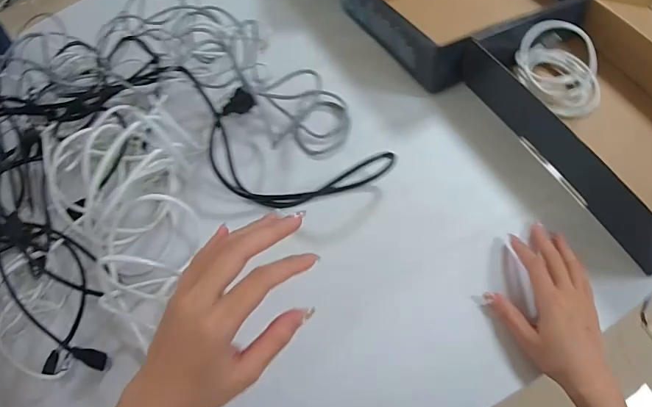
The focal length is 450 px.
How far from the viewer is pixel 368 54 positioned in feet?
1.926

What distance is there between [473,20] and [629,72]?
0.875 ft

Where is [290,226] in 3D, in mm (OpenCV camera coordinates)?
(-23, 14, 287)

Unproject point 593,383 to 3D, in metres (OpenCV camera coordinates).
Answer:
(0.213, 0.156, 0.304)

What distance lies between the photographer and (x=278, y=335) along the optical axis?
27.4cm

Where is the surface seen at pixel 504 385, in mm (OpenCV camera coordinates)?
(151, 165, 355)

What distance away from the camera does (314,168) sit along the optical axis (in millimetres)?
501

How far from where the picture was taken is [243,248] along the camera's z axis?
0.272 metres

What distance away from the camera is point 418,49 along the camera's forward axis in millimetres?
507

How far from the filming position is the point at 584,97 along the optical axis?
1.641 ft

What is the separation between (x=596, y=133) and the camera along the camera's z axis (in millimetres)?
474

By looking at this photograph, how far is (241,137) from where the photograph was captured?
0.543 meters

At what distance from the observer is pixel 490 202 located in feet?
1.489
